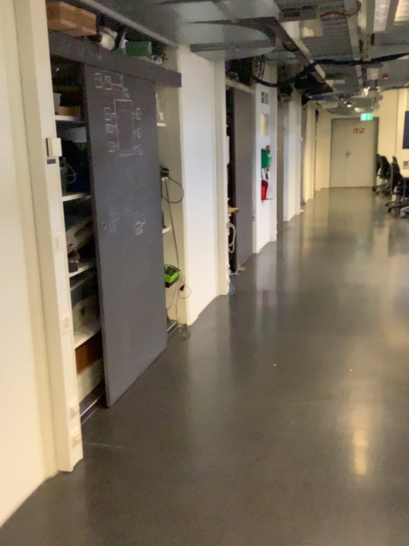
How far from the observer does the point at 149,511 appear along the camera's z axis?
8.00 feet

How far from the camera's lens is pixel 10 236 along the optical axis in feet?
7.86

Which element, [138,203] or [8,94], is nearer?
[8,94]

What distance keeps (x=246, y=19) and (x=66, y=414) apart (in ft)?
7.90

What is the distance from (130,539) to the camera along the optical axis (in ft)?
7.43

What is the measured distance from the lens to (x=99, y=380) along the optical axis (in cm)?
355

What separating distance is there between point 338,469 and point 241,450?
0.48 m

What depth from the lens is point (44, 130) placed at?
2470mm

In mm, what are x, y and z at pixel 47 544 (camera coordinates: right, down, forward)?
(-604, 1041, 2247)

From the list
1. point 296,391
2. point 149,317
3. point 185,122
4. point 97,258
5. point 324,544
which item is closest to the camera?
point 324,544

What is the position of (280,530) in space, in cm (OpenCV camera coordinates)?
(30, 100, 229)

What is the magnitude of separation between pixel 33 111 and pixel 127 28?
4.23 ft

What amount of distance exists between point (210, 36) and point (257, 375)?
7.32 feet

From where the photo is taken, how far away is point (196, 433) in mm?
3088

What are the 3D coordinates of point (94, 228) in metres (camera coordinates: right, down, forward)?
(-0.61, -0.25, 3.24)

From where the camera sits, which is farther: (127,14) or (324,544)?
(127,14)

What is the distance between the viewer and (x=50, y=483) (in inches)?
105

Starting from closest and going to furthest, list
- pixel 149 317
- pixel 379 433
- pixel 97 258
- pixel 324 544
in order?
pixel 324 544 < pixel 379 433 < pixel 97 258 < pixel 149 317

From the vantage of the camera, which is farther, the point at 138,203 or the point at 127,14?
the point at 138,203

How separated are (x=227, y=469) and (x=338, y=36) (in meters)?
2.61

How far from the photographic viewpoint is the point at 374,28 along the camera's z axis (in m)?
3.36

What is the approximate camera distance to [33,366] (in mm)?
2583

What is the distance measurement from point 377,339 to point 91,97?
271cm
